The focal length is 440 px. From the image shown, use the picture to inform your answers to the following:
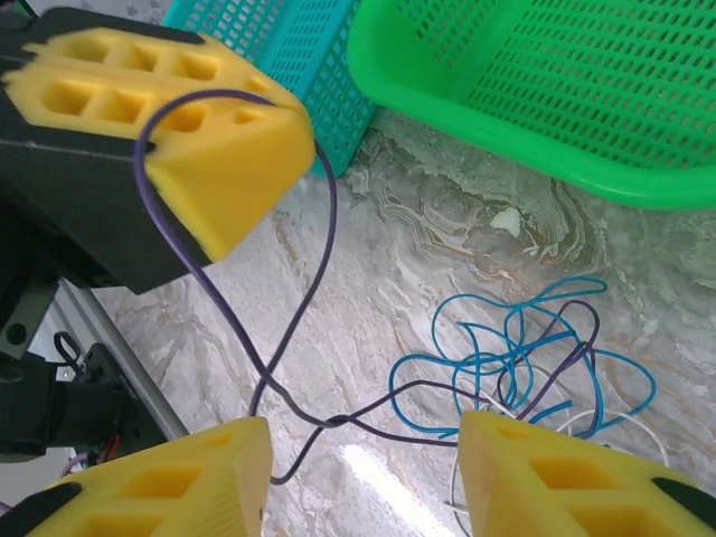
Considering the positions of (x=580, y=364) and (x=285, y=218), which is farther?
(x=285, y=218)

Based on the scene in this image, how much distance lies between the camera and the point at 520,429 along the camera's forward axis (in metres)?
0.081

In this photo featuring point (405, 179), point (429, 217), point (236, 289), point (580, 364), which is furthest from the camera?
point (236, 289)

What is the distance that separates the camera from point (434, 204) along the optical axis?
0.328 m

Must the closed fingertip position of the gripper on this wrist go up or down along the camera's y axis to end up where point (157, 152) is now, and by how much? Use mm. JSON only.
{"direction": "up", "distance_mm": 59}

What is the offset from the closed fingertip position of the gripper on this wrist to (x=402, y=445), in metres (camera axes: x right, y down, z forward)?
(0.027, 0.081, 0.194)

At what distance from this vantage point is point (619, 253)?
25.1 centimetres

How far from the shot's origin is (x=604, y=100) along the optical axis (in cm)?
27.7

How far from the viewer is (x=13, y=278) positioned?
0.115 meters

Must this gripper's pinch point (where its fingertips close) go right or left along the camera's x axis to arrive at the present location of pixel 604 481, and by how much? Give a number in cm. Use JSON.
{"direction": "right", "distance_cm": 3.6}

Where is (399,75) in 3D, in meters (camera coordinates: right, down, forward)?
(0.027, -0.130, 0.292)

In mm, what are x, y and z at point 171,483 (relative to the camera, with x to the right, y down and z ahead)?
(-31, 36, 72)

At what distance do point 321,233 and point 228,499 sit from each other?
0.322m

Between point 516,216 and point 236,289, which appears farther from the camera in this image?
point 236,289

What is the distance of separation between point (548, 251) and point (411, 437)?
14.9 centimetres

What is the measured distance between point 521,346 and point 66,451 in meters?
0.537

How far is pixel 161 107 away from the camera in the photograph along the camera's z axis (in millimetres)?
92

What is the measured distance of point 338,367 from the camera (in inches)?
13.11

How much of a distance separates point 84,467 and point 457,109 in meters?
0.530

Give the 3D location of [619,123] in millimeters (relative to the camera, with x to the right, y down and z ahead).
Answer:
(160, -90, 267)

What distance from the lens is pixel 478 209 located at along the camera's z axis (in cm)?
30.7

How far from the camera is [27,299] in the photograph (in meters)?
0.122

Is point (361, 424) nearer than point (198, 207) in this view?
No

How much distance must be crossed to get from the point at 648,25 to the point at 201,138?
0.309 metres

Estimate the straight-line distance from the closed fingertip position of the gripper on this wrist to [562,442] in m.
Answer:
0.039

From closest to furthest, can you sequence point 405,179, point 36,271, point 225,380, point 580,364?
1. point 36,271
2. point 580,364
3. point 405,179
4. point 225,380

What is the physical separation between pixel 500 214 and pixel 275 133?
0.228 meters
